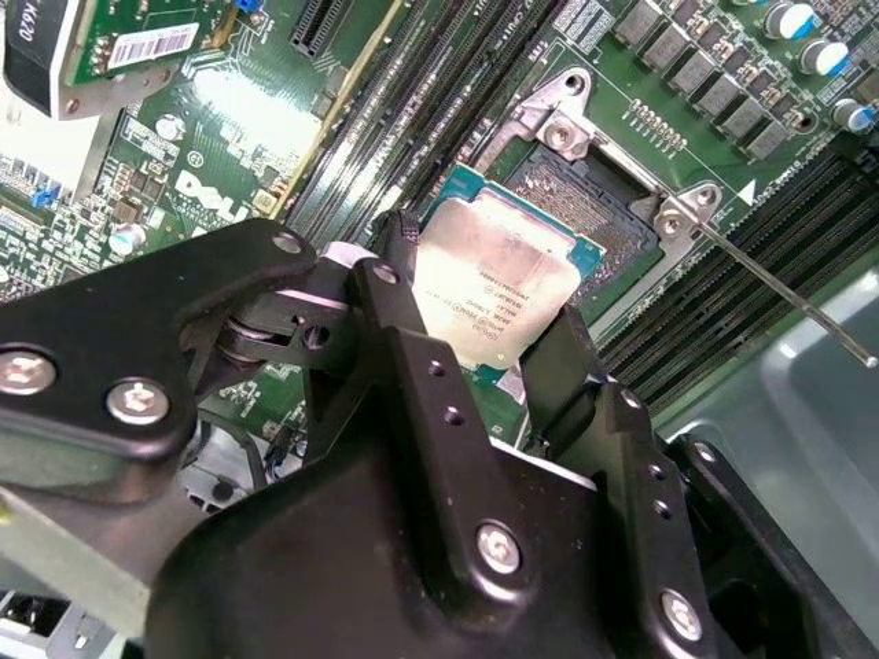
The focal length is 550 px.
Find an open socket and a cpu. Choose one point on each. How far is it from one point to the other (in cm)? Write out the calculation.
Open socket: pixel (595, 206), depth: about 17.4 cm
Cpu: pixel (506, 267), depth: about 14.5 cm
Offset across the image: about 3.9 cm
Depth offset = 17.4 - 14.5 = 2.9 cm
Straight-line distance = sqrt(offset across the image^2 + depth offset^2) = sqrt(3.9^2 + 2.9^2) = 4.9 cm
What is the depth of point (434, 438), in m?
0.07
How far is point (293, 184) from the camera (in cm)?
17.6
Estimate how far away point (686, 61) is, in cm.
14.6
